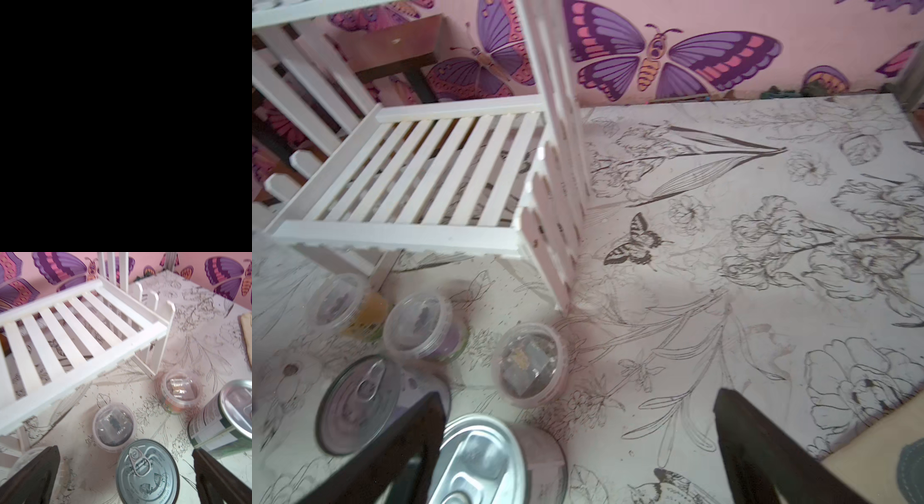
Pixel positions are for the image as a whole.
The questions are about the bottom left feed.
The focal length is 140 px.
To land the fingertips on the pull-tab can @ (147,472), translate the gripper 2.5 cm right, 8.2 cm down and 3.7 cm forward.
